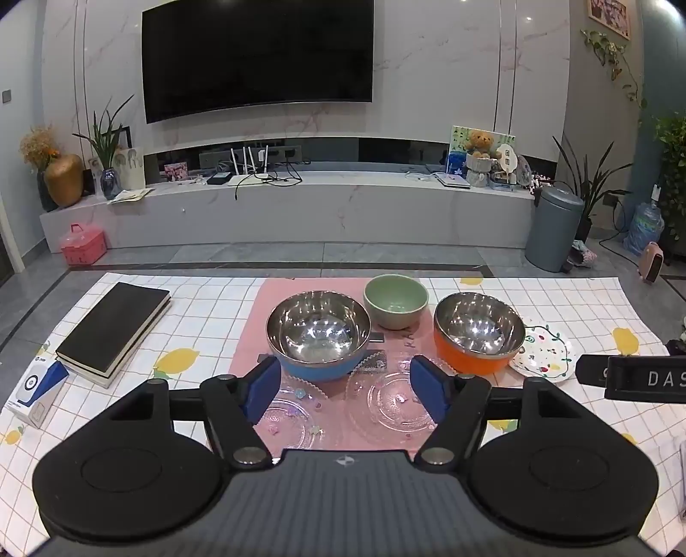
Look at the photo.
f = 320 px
Relative to the camera, the spot at pixel column 118, row 357 sits at a depth of 37.9 cm.
From the viewpoint of this photo, the white painted plate located at column 545, row 354 is 41.7 cm away.
In this image, the depth of the orange steel-lined bowl located at column 478, row 332 is roughly 41.3 cm.
The distance from the white painted plate located at column 545, row 354 to the small green bowl located at column 395, row 301 is 25.7 cm.
Looking through the camera, the pink mat located at column 249, row 334 is about 46.3 cm away.
A string stretched from the black book located at column 114, row 328 to the blue steel-lined bowl located at column 318, row 334 would measure 34.0 cm.
